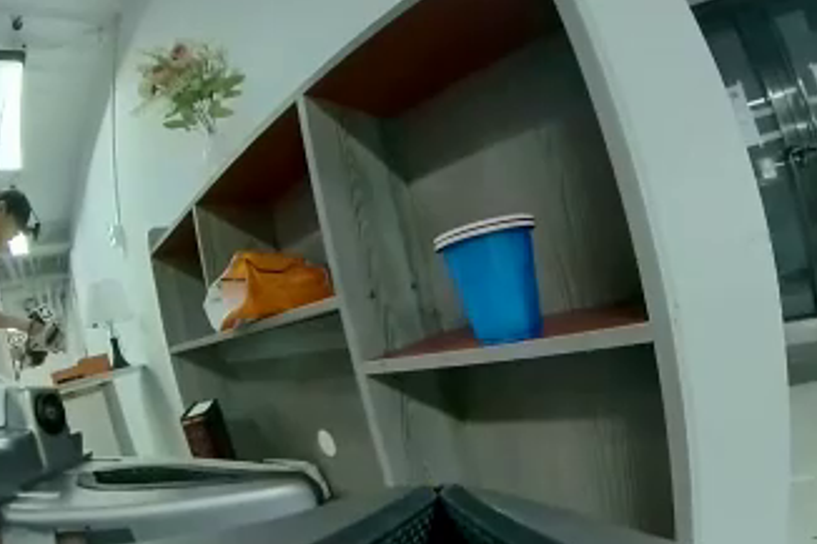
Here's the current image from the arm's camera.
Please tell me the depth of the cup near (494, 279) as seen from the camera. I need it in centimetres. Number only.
24.9
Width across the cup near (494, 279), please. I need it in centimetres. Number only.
5.7
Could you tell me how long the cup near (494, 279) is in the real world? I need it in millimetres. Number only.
83
